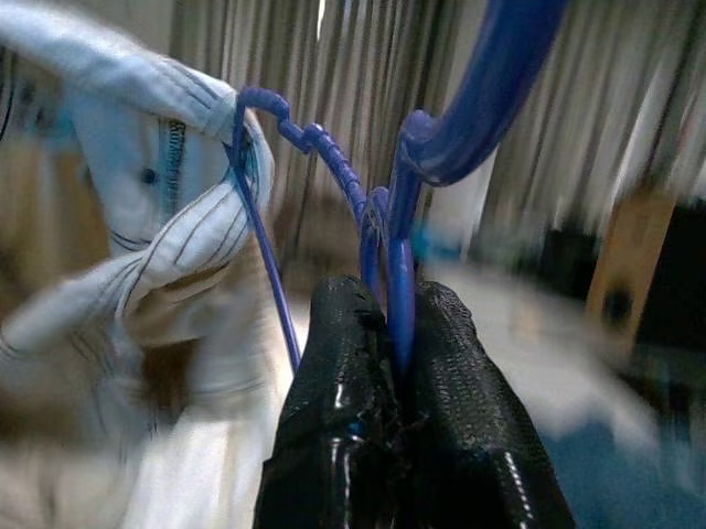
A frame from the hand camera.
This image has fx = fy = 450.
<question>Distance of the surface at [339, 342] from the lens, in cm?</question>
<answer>6.5 cm.</answer>
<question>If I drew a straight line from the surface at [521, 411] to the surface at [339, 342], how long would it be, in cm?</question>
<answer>2.7 cm.</answer>
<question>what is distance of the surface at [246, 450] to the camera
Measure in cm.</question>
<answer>33.1 cm.</answer>
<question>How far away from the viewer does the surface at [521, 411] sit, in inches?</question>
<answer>2.4 in.</answer>
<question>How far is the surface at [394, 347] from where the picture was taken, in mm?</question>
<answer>71 mm.</answer>
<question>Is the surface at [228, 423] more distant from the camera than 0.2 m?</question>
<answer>Yes.</answer>
